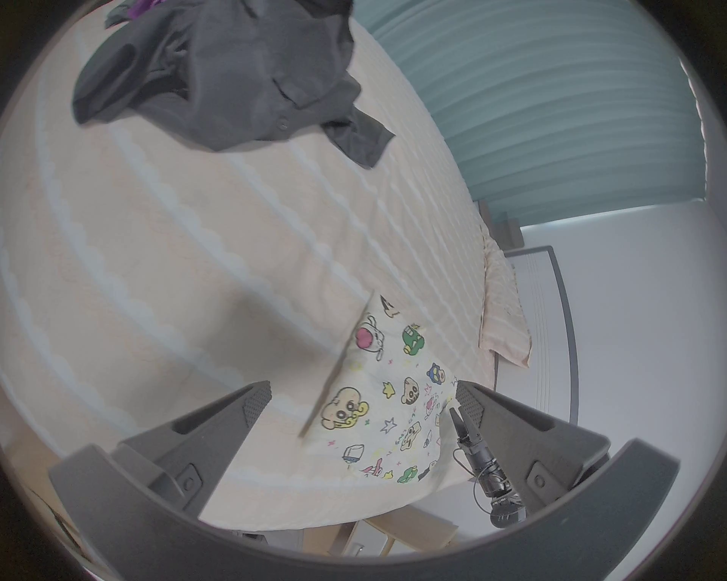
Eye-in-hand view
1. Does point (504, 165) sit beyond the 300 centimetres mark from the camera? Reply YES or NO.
NO
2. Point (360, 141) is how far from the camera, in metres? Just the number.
0.269
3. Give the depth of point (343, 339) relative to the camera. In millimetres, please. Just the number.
223
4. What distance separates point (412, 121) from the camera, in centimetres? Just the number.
53.1
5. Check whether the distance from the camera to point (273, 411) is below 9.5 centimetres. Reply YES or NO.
NO
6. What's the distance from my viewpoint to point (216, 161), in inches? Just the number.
5.4
